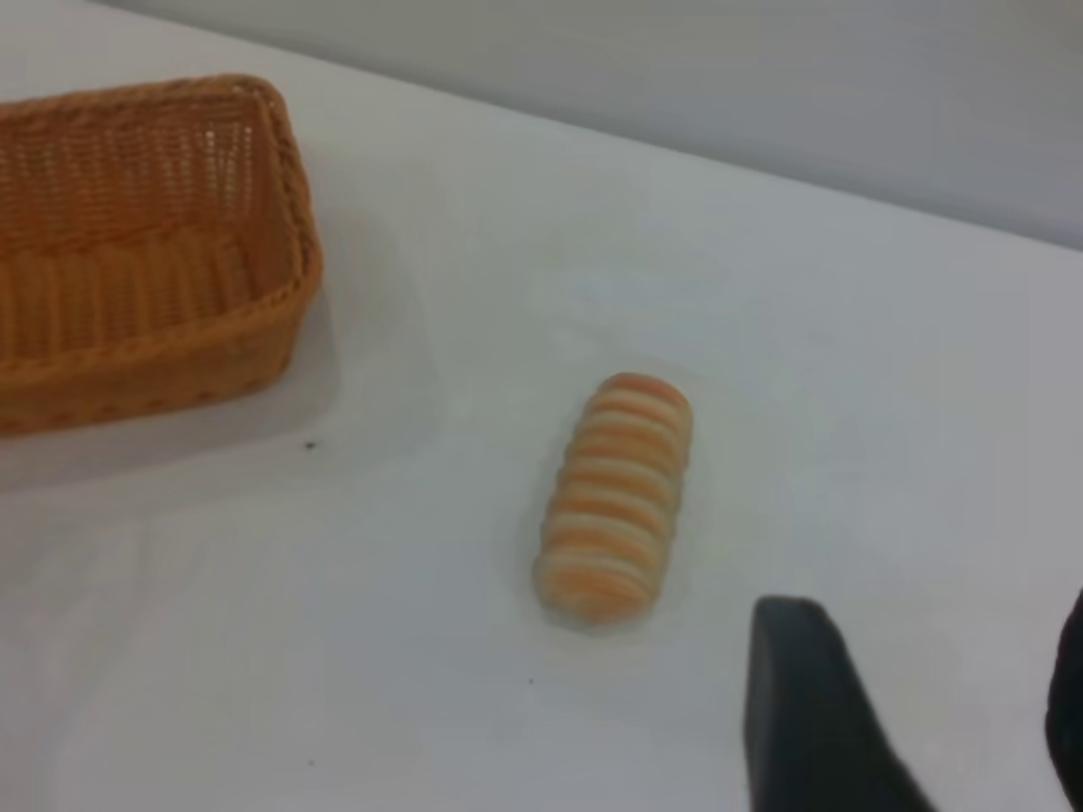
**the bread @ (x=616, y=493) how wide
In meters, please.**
0.063

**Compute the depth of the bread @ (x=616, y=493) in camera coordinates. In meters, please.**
0.507

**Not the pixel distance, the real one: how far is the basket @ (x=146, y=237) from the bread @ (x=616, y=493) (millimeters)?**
332

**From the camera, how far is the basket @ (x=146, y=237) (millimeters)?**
625

